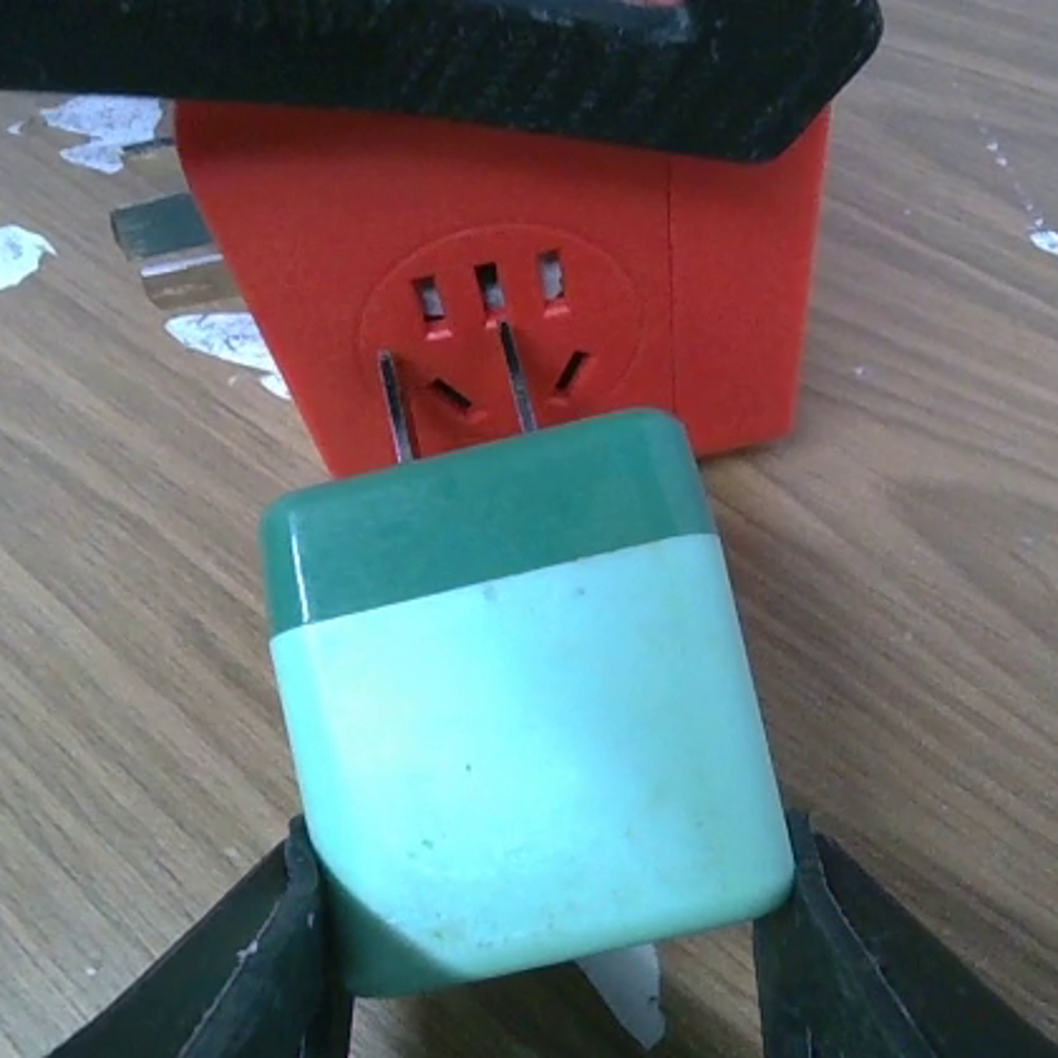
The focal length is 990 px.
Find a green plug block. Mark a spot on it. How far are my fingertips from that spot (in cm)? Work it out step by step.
Where the fingertips would meet: at (555, 897), depth ≈ 9.6 cm
Green plug block: at (537, 779), depth ≈ 8.0 cm
Forward = object depth − fingertip depth = 8.0 − 9.6 = -1.6 cm
Right of the fingertips ≈ -0.2 cm
Down from the fingertips ≈ -1.5 cm
Straight-line distance = √(forward² + right² + down²) = √((-1.6)² + (-0.2)² + (-1.5)²) = 2.2 cm
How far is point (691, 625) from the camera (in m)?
0.08
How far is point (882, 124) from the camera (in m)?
0.17
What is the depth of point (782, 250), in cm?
10.1
